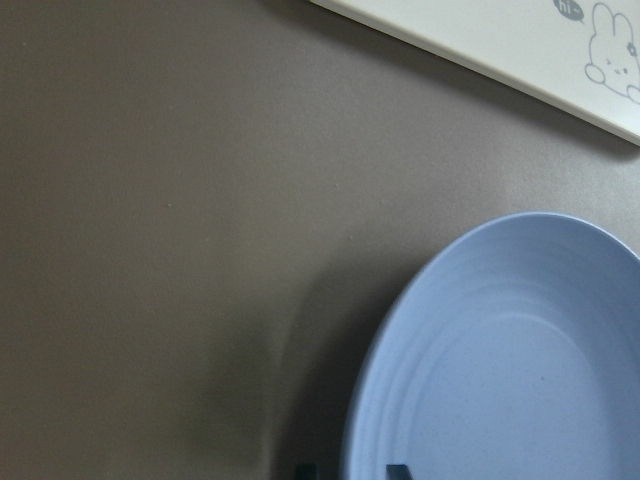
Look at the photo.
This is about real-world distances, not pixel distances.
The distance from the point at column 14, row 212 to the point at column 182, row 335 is 6.7 cm.
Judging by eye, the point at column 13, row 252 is 14.6 cm from the camera.
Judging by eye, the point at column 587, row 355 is 25.0 cm from the camera.
